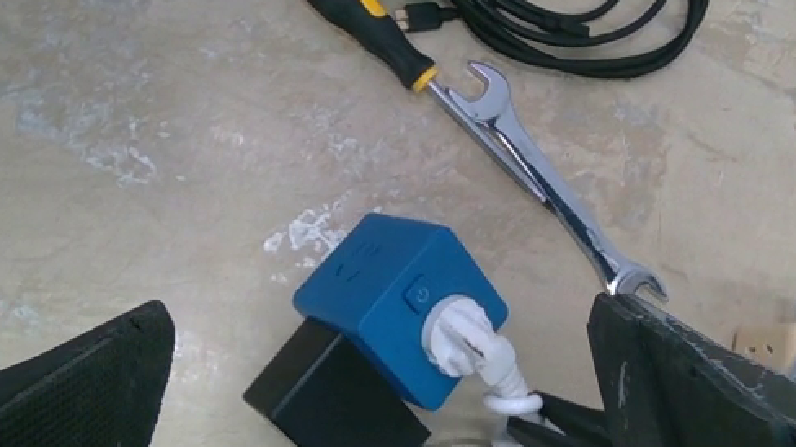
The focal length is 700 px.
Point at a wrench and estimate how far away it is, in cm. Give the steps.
Position in the image: (483, 115)
Endpoints: (478, 97), (660, 300)
Size in the image = √((660 − 478)² + (300 − 97)²) = 273 px
True size ≈ 15.0 cm
Depth = focal length × true size / size in the image = 700 × 15.0 / 273 = 38.5 cm
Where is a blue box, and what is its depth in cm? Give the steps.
Position in the image: (402, 265)
Endpoints: (365, 353), (457, 241)
Size in the image = √((457 − 365)² + (353 − 241)²) = 145 px
True size ≈ 5.9 cm
Depth = focal length × true size / size in the image = 700 × 5.9 / 145 = 28.5 cm
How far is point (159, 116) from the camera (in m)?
0.361
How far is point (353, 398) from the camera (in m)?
0.292
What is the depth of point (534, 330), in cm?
36.9
